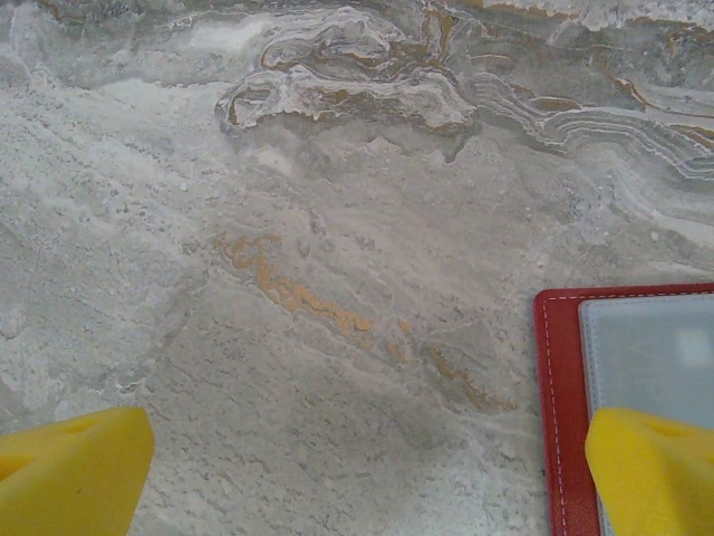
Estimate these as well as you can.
how far away is the spot at (213, 308) from the camera in this shot
Measure in inches. 6.7
How much farther from the viewer is the spot at (142, 166) than the spot at (344, 465)? Measure in inches. 1.4
how far away is the spot at (531, 383) from the camera in this shot
Measure in inches. 5.7
Can you tell if the spot at (658, 130) is closer to the camera than the spot at (12, 374)? (Y/N) Y
Measure how far the spot at (344, 465) and the spot at (658, 130) are from each other. Measure in inches. 6.2
